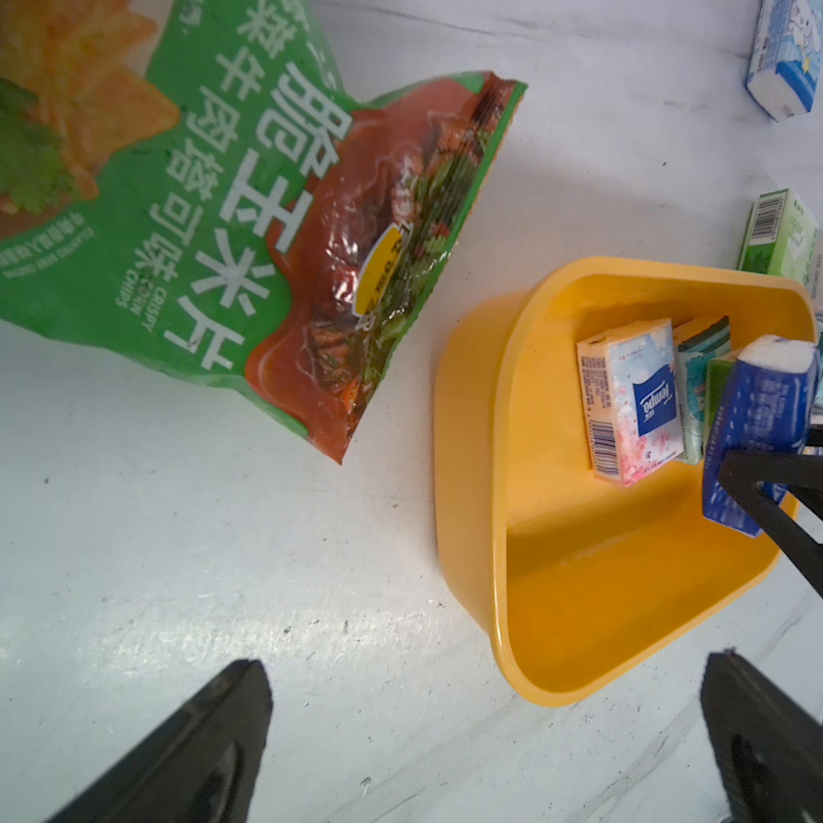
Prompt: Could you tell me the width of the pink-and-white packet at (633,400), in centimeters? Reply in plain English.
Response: To grasp the pink-and-white packet at (633,400), the gripper must open about 5.1 cm.

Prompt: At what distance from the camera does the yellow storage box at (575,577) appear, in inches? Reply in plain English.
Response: The yellow storage box at (575,577) is at a depth of 10.2 in.

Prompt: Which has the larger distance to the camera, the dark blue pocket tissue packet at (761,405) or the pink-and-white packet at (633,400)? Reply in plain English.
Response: In terms of distance to the camera, between the dark blue pocket tissue packet at (761,405) and the pink-and-white packet at (633,400) the larger belongs to the pink-and-white packet.

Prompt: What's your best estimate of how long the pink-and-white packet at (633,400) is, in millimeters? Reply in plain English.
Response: The longest side of the pink-and-white packet at (633,400) is approximately 75 mm.

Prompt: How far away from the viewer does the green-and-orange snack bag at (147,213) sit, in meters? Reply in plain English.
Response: From the viewpoint of this photo, the green-and-orange snack bag at (147,213) is 0.106 m away.

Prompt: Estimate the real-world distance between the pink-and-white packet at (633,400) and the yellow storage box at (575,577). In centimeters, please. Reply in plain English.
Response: Going straight from the pink-and-white packet at (633,400) to the yellow storage box at (575,577) covers 9.8 cm.

